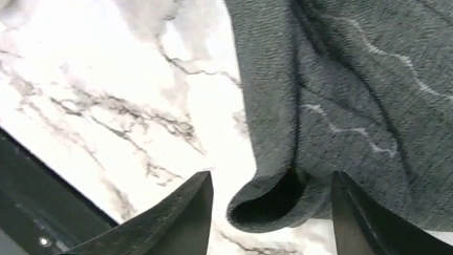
fingers to the napkin @ (270, 200) how far
In metres, please.
0.022
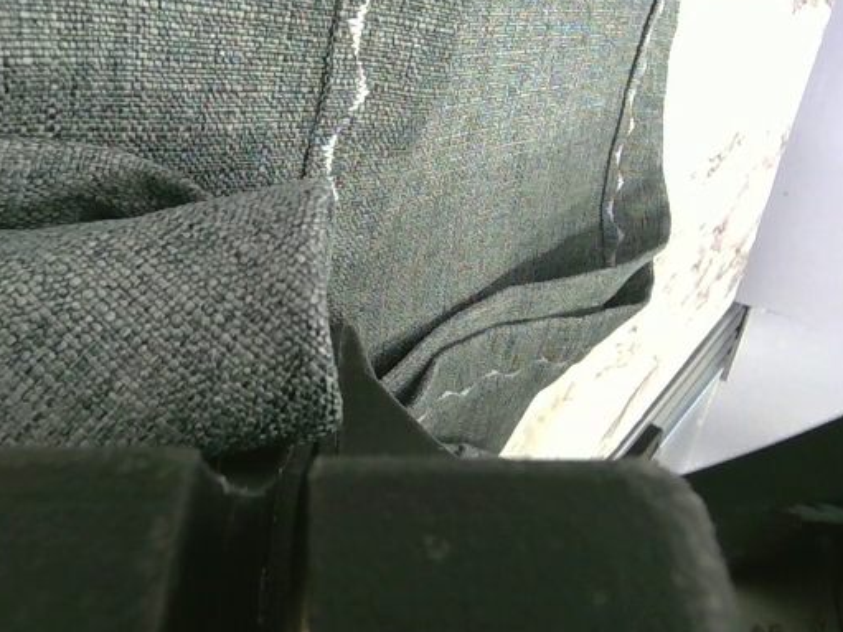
fingers to the napkin @ (485, 101) how far
In metres, please.
0.076
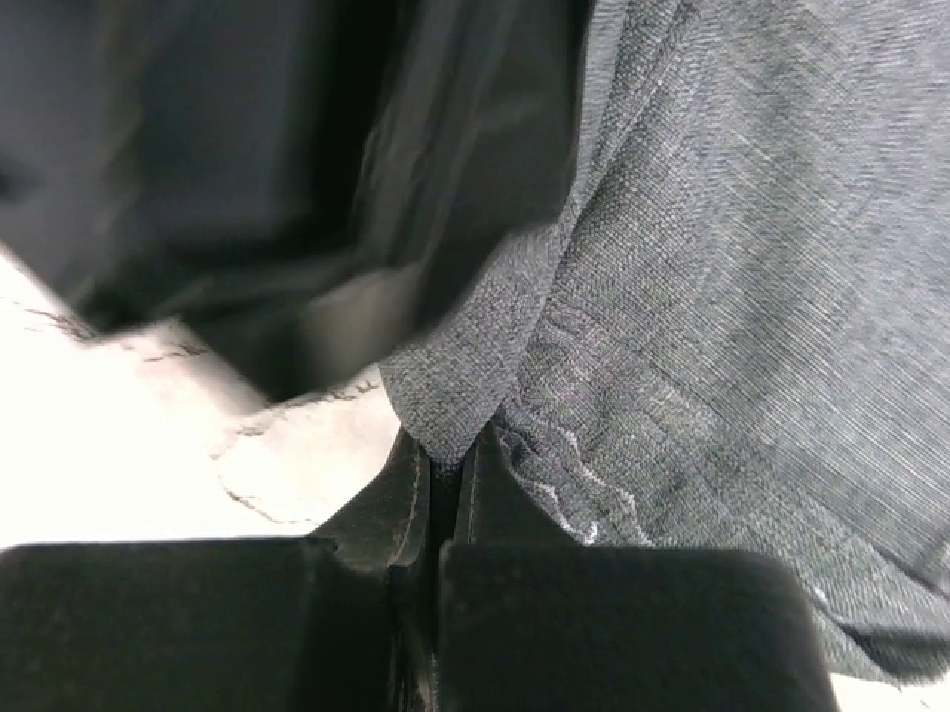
fingers to the napkin @ (744, 295) how far
In metres, please.
0.079
